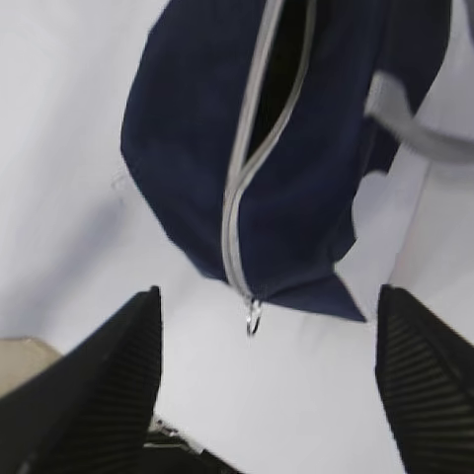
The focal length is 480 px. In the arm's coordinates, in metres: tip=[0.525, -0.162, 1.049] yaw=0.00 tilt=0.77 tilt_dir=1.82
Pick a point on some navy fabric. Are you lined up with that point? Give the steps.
Navy fabric: at (184, 104)
Where the gripper would land if it went straight down: (340, 357)
Offset right in the image ≈ -0.052 m
Offset up in the image ≈ 0.108 m
Image right, in the arm's axes = (cos(yaw), sin(yaw)) = (cos(0.00), sin(0.00)) = (1.000, 0.000)
Image up, in the arm's axes = (-sin(yaw), cos(yaw)) = (0.000, 1.000)
Move = offset right * image right + offset up * image up = -0.052 * (1.000, 0.000) + 0.108 * (0.000, 1.000) = (-0.052, 0.108) m
New position = tip + move = (0.525, -0.162) + (-0.052, 0.108) = (0.473, -0.054) m
Length of the move = sqrt((-0.052)^2 + 0.108^2) = 0.120 m
Lined up (within 0.02 m)? 0.120 >= 0.02, so no
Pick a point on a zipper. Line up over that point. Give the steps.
Zipper: at (241, 173)
Where the gripper would land if it went straight down: (340, 357)
Offset right in the image ≈ -0.030 m
Offset up in the image ≈ 0.078 m
Image right, in the arm's axes = (cos(yaw), sin(yaw)) = (cos(0.00), sin(0.00)) = (1.000, 0.000)
Image up, in the arm's axes = (-sin(yaw), cos(yaw)) = (0.000, 1.000)
Move = offset right * image right + offset up * image up = -0.030 * (1.000, 0.000) + 0.078 * (0.000, 1.000) = (-0.030, 0.078) m
New position = tip + move = (0.525, -0.162) + (-0.030, 0.078) = (0.495, -0.084) m
Length of the move = sqrt((-0.030)^2 + 0.078^2) = 0.084 m
Lined up already (within 0.02 m)? 0.084 >= 0.02, so no
